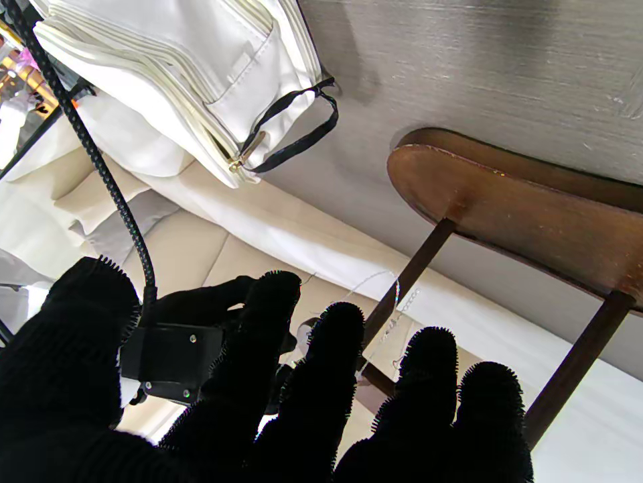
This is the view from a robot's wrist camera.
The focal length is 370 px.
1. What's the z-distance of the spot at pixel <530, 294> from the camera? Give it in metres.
0.412 metres
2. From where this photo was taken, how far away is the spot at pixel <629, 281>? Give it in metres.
0.259 metres
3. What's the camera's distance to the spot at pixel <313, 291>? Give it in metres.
0.584 metres
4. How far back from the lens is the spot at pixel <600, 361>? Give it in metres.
0.448 metres
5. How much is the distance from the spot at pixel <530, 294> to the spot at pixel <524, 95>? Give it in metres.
0.267 metres
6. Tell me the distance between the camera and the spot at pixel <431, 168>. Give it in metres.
0.294 metres
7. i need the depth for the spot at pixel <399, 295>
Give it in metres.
0.347 metres
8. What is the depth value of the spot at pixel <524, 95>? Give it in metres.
0.207 metres
